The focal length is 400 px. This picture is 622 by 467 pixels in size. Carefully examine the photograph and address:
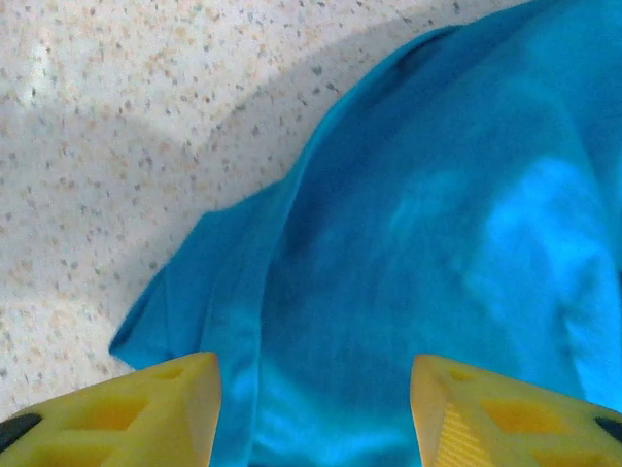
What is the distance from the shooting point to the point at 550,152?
124 mm

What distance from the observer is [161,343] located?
0.473ft

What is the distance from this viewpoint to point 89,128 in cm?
16.4

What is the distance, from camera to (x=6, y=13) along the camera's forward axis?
159mm

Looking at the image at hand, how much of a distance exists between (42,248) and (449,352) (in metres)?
0.16

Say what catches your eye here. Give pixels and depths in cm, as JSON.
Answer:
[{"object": "blue cloth", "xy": [433, 240], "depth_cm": 12.6}]

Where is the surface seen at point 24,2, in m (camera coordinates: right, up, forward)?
(-0.117, 0.094, 0.160)

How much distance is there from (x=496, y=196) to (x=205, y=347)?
0.10m

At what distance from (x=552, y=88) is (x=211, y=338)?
0.14 m

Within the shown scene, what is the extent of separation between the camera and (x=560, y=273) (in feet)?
0.42

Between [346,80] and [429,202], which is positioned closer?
[429,202]

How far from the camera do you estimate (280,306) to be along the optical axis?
0.436ft

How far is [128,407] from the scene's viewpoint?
7.1 centimetres

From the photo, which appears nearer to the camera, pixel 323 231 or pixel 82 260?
pixel 323 231

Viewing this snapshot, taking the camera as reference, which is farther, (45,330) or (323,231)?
(45,330)

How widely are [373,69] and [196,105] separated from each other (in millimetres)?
76

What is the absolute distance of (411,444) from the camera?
0.380 ft

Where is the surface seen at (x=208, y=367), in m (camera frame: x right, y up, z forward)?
(-0.022, -0.028, 0.084)
